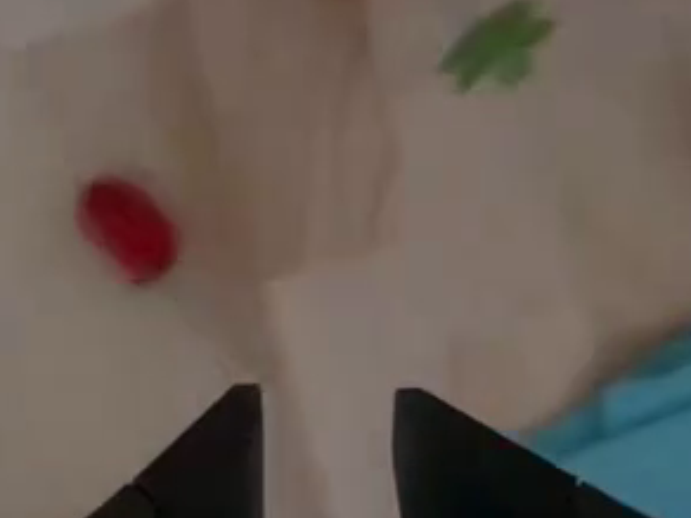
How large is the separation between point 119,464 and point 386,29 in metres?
0.141

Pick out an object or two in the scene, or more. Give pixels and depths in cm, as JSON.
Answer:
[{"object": "green leaf sprig", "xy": [498, 46], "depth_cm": 22.0}]

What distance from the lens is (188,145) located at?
0.662 ft

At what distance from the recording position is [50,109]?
19.1 centimetres

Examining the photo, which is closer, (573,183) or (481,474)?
(481,474)

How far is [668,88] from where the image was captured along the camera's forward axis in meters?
0.235

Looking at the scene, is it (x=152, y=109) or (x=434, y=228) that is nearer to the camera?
(x=152, y=109)

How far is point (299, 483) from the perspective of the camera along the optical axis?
0.225 metres

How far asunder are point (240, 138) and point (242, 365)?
63mm

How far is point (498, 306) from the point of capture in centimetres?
23.2

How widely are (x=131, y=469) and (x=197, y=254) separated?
6.5cm

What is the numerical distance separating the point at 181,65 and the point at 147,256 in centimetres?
5.1

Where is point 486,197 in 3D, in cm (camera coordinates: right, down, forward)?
(3.9, -1.7, 22.6)

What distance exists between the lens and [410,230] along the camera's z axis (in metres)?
0.221

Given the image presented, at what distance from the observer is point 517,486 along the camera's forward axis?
75 millimetres

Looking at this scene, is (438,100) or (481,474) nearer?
(481,474)

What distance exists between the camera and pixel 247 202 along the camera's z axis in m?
0.208

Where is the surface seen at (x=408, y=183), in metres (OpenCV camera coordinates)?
(0.017, -0.021, 0.219)
